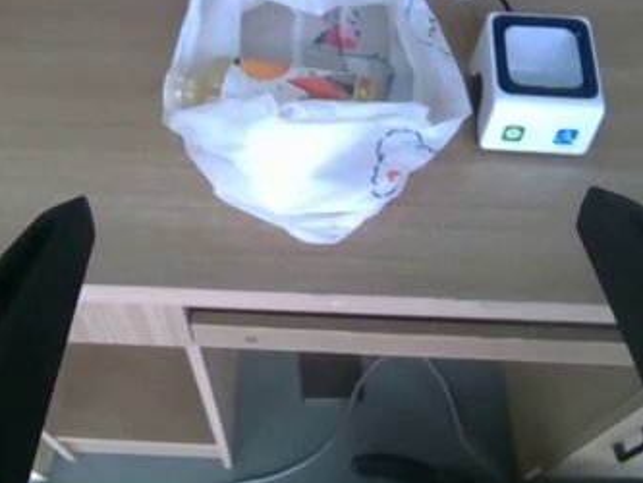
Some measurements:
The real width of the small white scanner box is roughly 3.9 inches.
